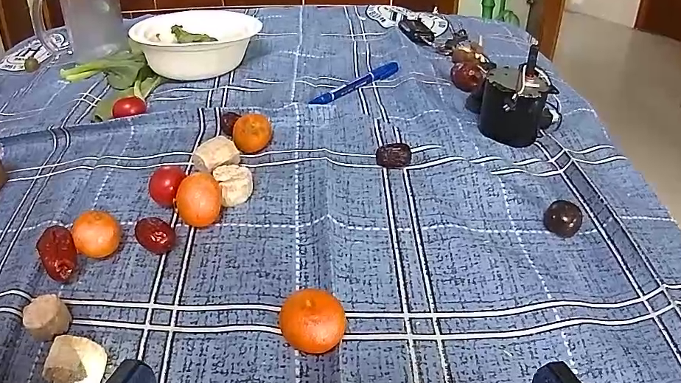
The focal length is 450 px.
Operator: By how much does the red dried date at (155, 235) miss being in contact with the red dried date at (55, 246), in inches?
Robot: 1.6
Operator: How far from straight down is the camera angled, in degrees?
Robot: 52
